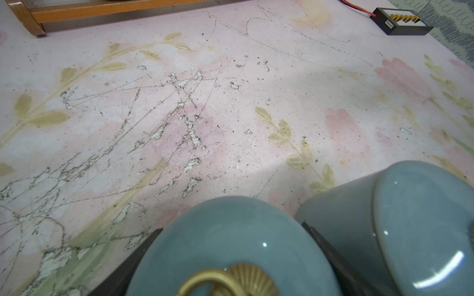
Measure the gap from the fingertips to the light blue tea canister @ x=395, y=219. Report lengths in cm. -> I estimate 7.8 cm.
